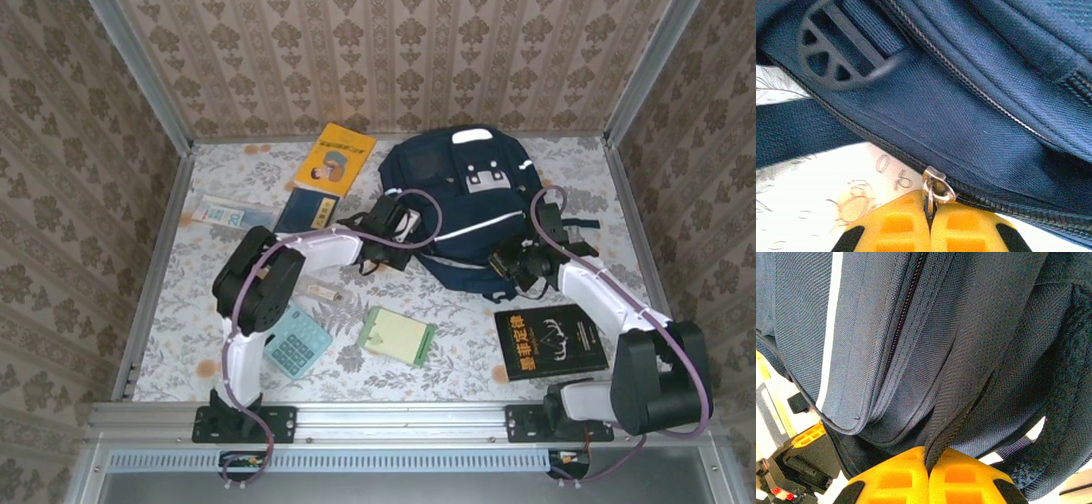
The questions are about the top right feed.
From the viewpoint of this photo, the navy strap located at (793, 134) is 0.088 m away.
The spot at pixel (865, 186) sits 0.094 m from the camera.
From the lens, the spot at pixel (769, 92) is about 0.091 m away.
